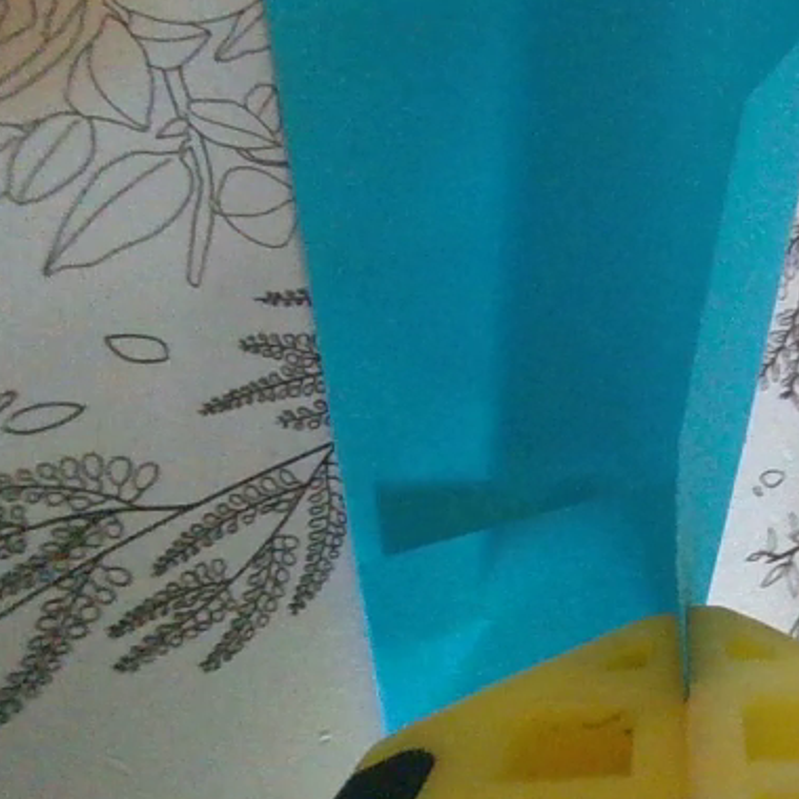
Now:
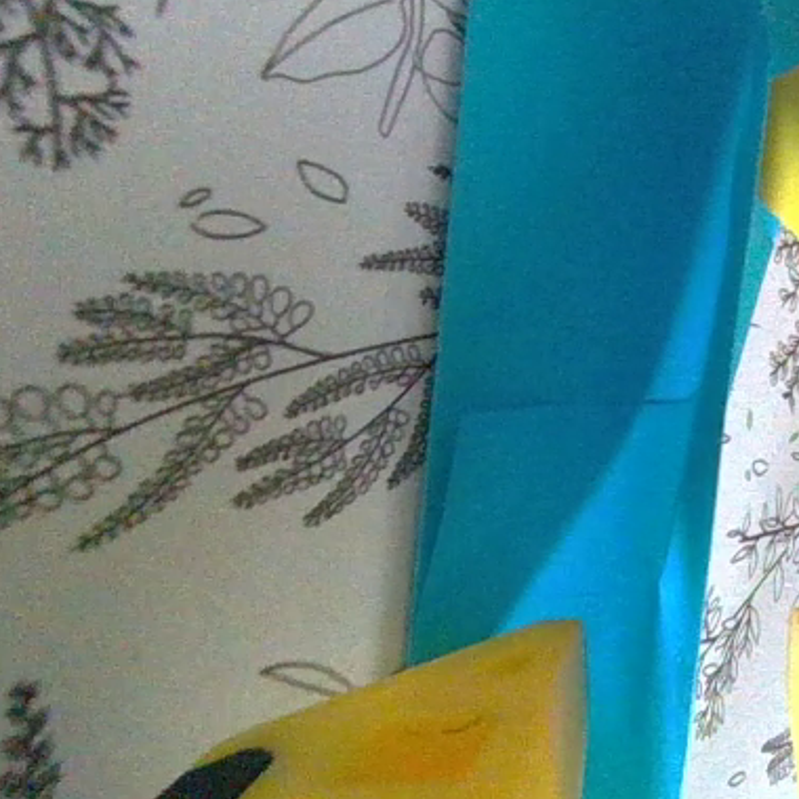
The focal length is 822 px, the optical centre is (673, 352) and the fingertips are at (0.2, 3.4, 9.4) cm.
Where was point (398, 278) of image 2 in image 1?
[249, 412]
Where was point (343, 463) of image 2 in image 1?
[233, 602]
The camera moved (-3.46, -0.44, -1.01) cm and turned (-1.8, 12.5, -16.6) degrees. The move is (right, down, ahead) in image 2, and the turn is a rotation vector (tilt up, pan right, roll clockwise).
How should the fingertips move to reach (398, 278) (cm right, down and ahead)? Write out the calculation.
Same point in image 1: (249, 412)
Lens distortion: small
Without the rotation = (249, 412) rotated by (1.8, -12.5, 16.6) degrees = (-5, 222)
Parallax in x = -5 − 398 = -403 px
Pixels from centre = -5 − 673 = -678 px
Depth = (focal length × move right − pixels from centre × move ahead) ÷ parallax = (822 × (-3.46) − (-678) × (-1.01)) ÷ (-403) = (-2844.12 − 684.78) ÷ (-403) = -3528.9 ÷ (-403) = 8.8 cm
Right of the camera = (x − centre x) × depth ÷ focal length = (398 − 673) × 8.8 ÷ 822 = -2.9 cm
Down from the camera = (y − centre y) × depth ÷ focal length = (278 − 352) × 8.8 ÷ 822 = -0.8 cm
Offset = (right, down, depth) − fingertips = (-2.9, -0.8, 8.8) − (0.2, 3.4, 9.4) = (-3.1, -4.2, -0.6) cm
Between the fingers? no
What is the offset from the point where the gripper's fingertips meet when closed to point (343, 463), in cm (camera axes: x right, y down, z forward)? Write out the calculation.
Same point in image 1: (233, 602)
Lens distortion: small
Without the rotation = (233, 602) rotated by (1.8, -12.5, 16.6) degrees = (-89, 428)
Parallax in x = -89 − 343 = -432 px
Pixels from centre = -89 − 673 = -762 px
Depth = (focal length × move right − pixels from centre × move ahead) ÷ parallax = (822 × (-3.46) − (-762) × (-1.01)) ÷ (-432) = (-2844.12 − 769.62) ÷ (-432) = -3613.74 ÷ (-432) = 8.4 cm
Right of the camera = (x − centre x) × depth ÷ focal length = (343 − 673) × 8.4 ÷ 822 = -3.4 cm
Down from the camera = (y − centre y) × depth ÷ focal length = (463 − 352) × 8.4 ÷ 822 = 1.1 cm
Offset = (right, down, depth) − fingertips = (-3.4, 1.1, 8.4) − (0.2, 3.4, 9.4) = (-3.6, -2.3, -1.0) cm
Between the fingers? no
